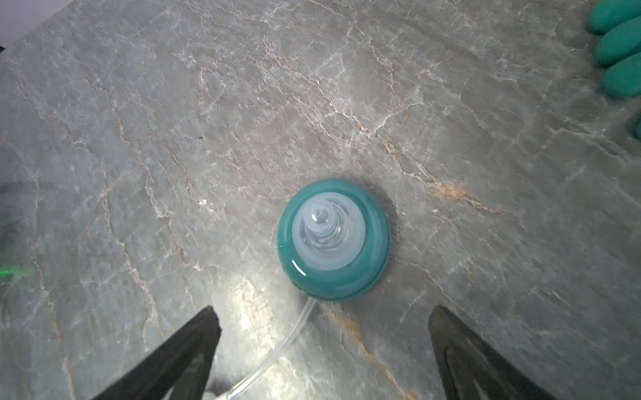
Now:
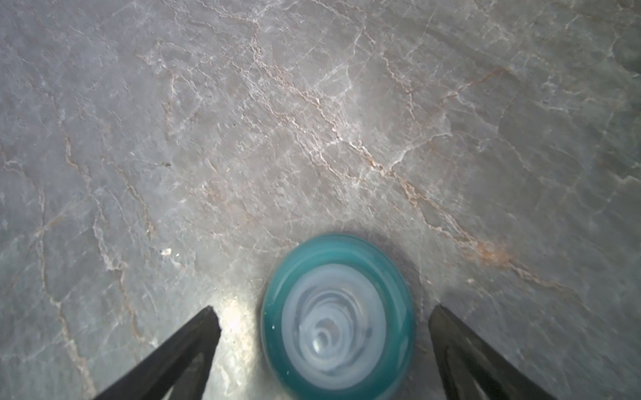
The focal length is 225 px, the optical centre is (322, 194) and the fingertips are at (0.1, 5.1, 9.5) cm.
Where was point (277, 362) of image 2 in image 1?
[288, 262]
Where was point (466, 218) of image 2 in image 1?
[433, 165]
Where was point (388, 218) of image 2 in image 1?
[372, 168]
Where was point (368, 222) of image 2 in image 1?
[357, 173]
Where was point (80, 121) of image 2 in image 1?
[129, 108]
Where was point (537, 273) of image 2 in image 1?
[486, 203]
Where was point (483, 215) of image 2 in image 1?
[446, 163]
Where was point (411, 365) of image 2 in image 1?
[388, 270]
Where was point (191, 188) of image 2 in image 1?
[220, 154]
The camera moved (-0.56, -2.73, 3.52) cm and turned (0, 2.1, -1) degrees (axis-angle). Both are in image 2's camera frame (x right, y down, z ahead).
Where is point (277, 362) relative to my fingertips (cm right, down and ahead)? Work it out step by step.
In image 1: (288, 262)
Lens distortion: small
With the camera's turn undone = (288, 262) rotated by (0, -2.1, 1) degrees = (278, 262)
Parallax in y = 262 - 362 = -100 px
Pixels from centre = 262 - 194 = 68 px
Depth = (focal length * move down - pixels from centre * move ahead) / parallax = (225 * (-2.73) - 68 * 3.52) / (-100) = (-614.25 - 239.36) / (-100) = -853.61 / (-100) = 8.5 cm
Right of the camera ~ -1.7 cm
Down from the camera ~ 6.0 cm
Offset = (right, down, depth) - fingertips = (-1.7, 6.0, 8.5) - (0.1, 5.1, 9.5) = (-1.8, 0.9, -1.0) cm
Between the fingers? yes
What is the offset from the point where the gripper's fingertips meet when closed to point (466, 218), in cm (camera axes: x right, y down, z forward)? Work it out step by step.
In image 1: (433, 165)
Lens distortion: small, but non-square pixels can throw off triangulation
Depth by eye ~ 11.3 cm
Right of the camera = (x - centre x) * depth / focal length = (466 - 322) * 11.3 / 225 = 7.2 cm
Down from the camera = (y - centre y) * depth / focal length = (218 - 194) * 11.3 / 225 = 1.2 cm
Offset = (right, down, depth) - fingertips = (7.2, 1.2, 11.3) - (0.1, 5.1, 9.5) = (7.1, -3.9, 1.8) cm
Between the fingers? no
